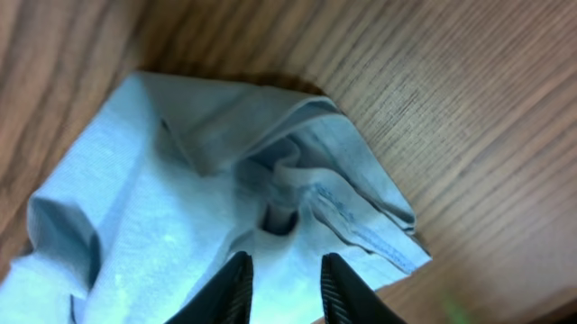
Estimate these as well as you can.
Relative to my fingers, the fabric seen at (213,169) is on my left.
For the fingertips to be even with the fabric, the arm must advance 2.7 cm.
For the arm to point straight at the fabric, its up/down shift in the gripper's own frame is 2.2 cm up.
